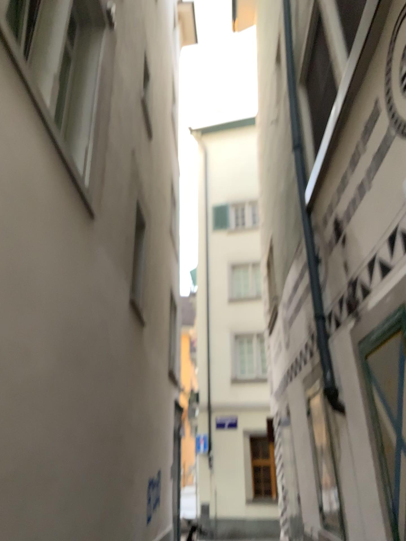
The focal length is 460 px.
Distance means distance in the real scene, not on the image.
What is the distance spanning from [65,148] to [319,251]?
96.8 inches

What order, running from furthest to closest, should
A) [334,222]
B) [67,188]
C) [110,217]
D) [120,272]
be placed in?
[120,272] → [110,217] → [334,222] → [67,188]

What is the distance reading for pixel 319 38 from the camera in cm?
433

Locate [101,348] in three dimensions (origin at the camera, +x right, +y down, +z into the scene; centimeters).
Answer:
(-89, 69, 395)

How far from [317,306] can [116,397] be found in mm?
2161

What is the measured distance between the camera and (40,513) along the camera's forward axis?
8.24ft

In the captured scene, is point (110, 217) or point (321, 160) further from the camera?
point (110, 217)

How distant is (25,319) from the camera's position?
2381 mm

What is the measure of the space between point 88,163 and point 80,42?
4.29 feet

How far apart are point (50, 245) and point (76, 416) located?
4.10 feet

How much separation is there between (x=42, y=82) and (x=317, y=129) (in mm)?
2616

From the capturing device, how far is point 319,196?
4.34 m

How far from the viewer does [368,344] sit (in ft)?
10.4

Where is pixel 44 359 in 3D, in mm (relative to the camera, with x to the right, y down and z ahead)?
(-916, 519, 2627)

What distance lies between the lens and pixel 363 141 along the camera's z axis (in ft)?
10.4

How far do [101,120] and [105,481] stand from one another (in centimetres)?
327

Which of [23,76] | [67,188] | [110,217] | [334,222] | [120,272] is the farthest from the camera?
[120,272]

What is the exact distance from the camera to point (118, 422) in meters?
4.57

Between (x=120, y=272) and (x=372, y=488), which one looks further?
(x=120, y=272)

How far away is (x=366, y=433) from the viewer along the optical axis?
11.1 ft

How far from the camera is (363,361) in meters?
3.29

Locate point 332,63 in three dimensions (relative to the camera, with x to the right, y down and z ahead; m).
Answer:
(1.15, -1.84, 4.09)

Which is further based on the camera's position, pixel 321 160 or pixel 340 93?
pixel 321 160
